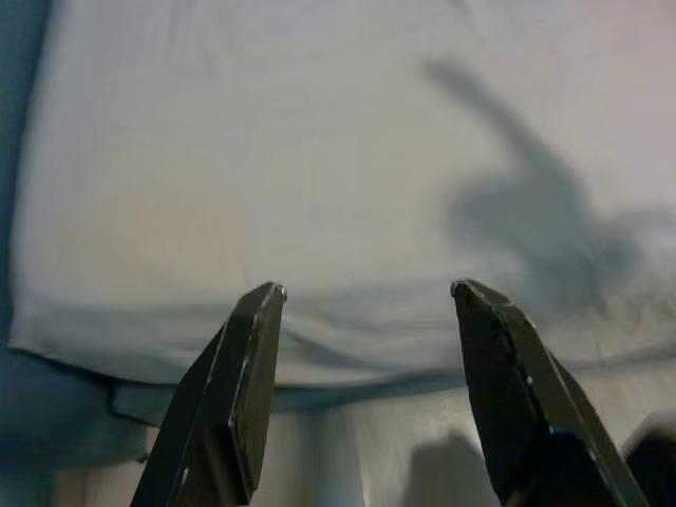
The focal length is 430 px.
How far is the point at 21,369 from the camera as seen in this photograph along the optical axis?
331 mm

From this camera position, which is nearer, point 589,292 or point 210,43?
point 589,292

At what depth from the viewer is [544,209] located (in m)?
0.32

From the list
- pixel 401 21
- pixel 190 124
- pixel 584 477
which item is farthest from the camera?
pixel 401 21

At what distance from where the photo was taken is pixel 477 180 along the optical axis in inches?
13.09

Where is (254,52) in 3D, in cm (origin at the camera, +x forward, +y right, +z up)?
(40.3, -8.1, 18.9)

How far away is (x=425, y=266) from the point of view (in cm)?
30.0

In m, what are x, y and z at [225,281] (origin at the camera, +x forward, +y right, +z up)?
(0.294, -0.078, -0.018)

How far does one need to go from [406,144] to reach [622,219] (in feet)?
0.56

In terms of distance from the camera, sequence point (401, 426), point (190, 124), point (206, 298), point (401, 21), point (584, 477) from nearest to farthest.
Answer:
point (584, 477) → point (206, 298) → point (190, 124) → point (401, 21) → point (401, 426)

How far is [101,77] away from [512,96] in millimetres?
359

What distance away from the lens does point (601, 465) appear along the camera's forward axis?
0.06 metres

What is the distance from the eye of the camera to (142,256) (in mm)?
301

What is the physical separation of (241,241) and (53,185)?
154 millimetres

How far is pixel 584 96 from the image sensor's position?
1.227 ft

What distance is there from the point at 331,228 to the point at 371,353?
0.319 feet

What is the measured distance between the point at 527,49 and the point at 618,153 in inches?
5.34

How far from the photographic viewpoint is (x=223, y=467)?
0.07 m

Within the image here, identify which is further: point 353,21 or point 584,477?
point 353,21

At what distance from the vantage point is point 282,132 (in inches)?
13.97

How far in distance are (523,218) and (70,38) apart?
0.43m

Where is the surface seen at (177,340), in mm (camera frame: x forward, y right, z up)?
(304, -114, -60)

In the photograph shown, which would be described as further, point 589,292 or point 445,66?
point 445,66
